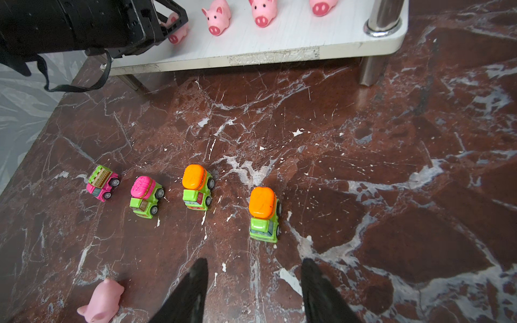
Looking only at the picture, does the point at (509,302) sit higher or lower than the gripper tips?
The point at (509,302) is lower in the picture.

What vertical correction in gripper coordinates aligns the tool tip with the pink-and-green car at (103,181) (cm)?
Go 7.1cm down.

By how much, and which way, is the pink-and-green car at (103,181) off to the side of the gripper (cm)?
Approximately 23.8cm to the left.

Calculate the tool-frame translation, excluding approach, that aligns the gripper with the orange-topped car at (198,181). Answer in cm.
The gripper should go 6.2cm to the left and 3.1cm down.

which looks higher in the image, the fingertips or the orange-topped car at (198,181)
In the image, the orange-topped car at (198,181) appears higher than the fingertips.

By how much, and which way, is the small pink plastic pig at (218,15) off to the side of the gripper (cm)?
Approximately 4.2cm to the left.

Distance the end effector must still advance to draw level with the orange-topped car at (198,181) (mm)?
I'd say 128mm.

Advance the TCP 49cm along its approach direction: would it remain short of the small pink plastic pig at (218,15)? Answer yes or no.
no

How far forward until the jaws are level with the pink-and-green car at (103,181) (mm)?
It's 194mm.

